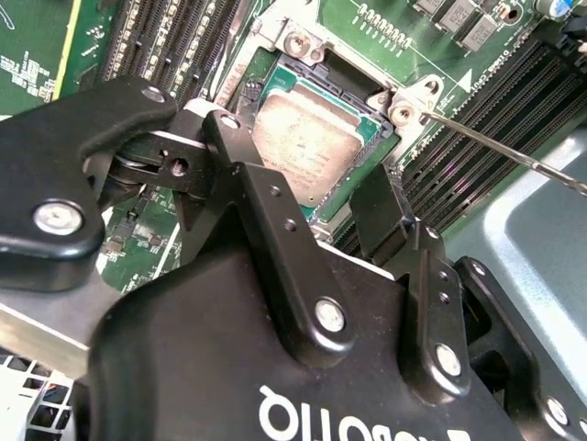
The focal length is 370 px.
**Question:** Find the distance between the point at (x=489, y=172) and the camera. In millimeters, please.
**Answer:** 155 mm

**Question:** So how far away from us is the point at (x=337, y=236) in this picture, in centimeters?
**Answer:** 17.6 cm

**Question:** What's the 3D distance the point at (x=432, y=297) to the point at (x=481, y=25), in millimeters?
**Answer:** 87 mm

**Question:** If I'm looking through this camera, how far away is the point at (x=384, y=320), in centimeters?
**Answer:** 8.5 cm

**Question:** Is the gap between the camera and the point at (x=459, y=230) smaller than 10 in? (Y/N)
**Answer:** Y

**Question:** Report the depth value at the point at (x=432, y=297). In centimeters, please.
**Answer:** 9.2 cm

